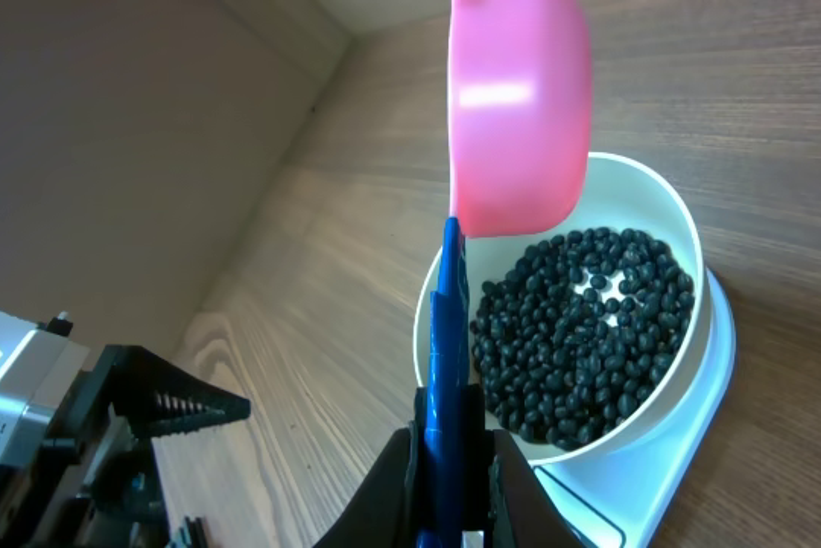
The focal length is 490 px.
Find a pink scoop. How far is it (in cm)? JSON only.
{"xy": [519, 60], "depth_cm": 11.6}
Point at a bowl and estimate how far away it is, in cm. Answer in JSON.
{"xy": [631, 200], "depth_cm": 26.9}
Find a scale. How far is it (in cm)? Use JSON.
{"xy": [614, 515], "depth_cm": 25.8}
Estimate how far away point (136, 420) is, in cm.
30.1
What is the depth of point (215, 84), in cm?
81.1
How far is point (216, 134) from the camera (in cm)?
83.3
